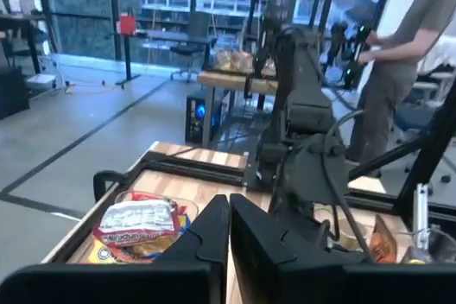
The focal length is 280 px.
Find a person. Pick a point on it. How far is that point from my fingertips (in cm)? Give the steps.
Where the fingertips would meet: pixel (231, 207), depth ≈ 11.0 cm
Person: pixel (398, 78), depth ≈ 171.6 cm
Ahead = object depth - fingertip depth = 171.6 - 11.0 = 160.6 cm
Right of the fingertips ≈ 118.5 cm
Down from the fingertips ≈ -51.6 cm
Total distance = √(ahead² + right² + down²) = √(160.6² + 118.5² + (-51.6)²) = 206.1 cm
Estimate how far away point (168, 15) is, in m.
4.473
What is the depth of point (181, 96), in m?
4.128
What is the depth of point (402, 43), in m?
1.692
